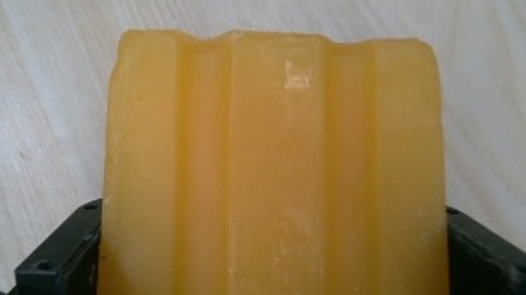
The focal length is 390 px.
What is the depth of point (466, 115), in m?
0.13
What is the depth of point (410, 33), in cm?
13.1
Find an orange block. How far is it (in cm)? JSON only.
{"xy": [272, 217], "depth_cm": 7.3}
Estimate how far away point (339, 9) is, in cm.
13.1
